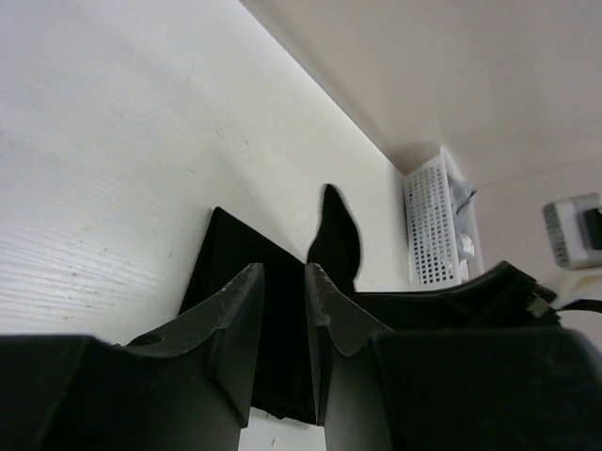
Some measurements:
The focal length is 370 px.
The 3D distance between the spot at pixel (499, 285) and the spot at pixel (104, 266) comes to 267 millimeters.
The 3D distance between the spot at pixel (586, 230) and the spot at pixel (136, 324) comes to 301 millimeters.
The 3D distance between the spot at pixel (130, 150) and the spot at pixel (501, 310) comes to 296 millimeters.
In this photo, of the spot at pixel (136, 324) and the spot at pixel (329, 167), the one closer to the camera is the spot at pixel (136, 324).
